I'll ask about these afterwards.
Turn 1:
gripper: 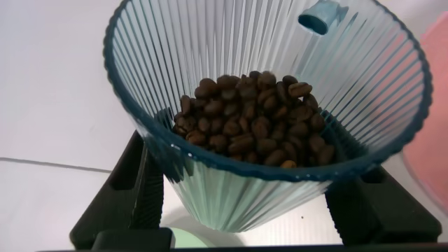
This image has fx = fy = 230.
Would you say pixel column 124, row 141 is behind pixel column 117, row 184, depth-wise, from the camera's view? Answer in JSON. {"answer": true}
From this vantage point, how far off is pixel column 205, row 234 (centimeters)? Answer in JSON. {"answer_cm": 27.0}
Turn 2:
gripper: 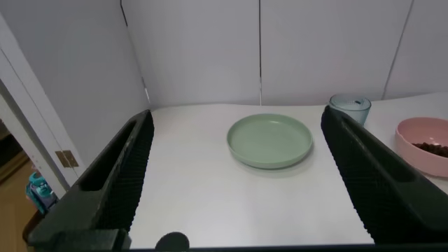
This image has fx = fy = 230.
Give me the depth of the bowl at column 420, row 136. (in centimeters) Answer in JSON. {"answer_cm": 48.9}
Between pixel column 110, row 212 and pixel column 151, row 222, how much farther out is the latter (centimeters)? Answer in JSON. {"answer_cm": 34.7}
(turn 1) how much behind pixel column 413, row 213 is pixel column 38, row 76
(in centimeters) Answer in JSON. {"answer_cm": 19.8}
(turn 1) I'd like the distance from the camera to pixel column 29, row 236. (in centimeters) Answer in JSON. {"answer_cm": 37.8}
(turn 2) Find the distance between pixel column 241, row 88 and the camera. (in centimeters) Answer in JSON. {"answer_cm": 77.7}
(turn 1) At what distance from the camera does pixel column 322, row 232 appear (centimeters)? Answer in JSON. {"answer_cm": 19.5}
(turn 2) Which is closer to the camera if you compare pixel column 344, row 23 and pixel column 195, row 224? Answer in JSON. {"answer": "pixel column 195, row 224"}
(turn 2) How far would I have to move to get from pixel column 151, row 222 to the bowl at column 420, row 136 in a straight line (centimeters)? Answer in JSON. {"answer_cm": 59.0}
